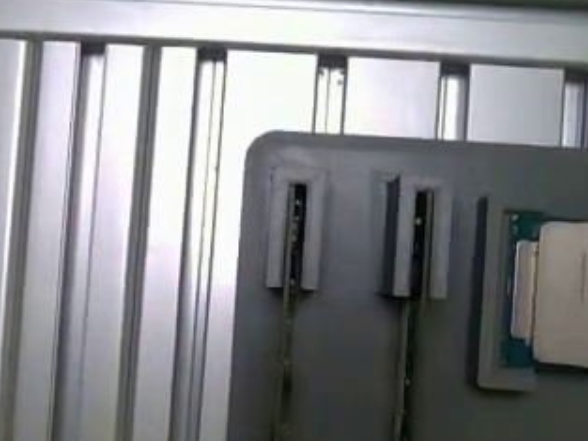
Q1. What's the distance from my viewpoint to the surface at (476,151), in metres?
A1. 0.239

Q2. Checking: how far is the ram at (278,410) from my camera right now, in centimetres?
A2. 22.5

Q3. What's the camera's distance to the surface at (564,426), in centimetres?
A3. 23.1

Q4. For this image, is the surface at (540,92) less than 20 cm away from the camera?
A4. No.

